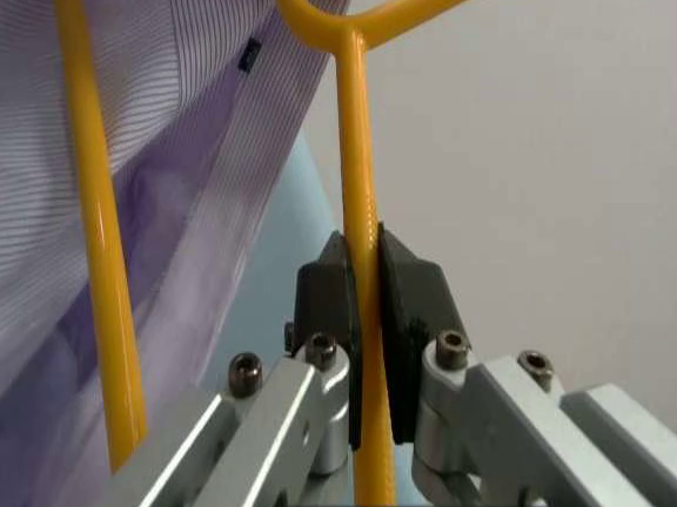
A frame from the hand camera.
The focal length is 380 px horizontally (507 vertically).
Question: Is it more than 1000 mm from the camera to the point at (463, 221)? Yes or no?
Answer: no

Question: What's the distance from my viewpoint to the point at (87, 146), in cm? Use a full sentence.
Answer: The estimated depth of the point at (87, 146) from the camera is 13 cm.

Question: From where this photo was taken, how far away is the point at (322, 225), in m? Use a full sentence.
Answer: In this image, the depth of the point at (322, 225) is roughly 0.50 m.

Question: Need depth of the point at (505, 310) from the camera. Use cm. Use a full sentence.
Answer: The distance from the camera to the point at (505, 310) is 60 cm.

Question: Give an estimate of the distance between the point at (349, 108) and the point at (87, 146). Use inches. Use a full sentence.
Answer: The segment joining the point at (349, 108) and the point at (87, 146) has a length of 4 in.

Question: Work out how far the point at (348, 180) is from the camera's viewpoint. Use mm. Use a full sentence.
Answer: Measured from the camera, the point at (348, 180) is 129 mm away.

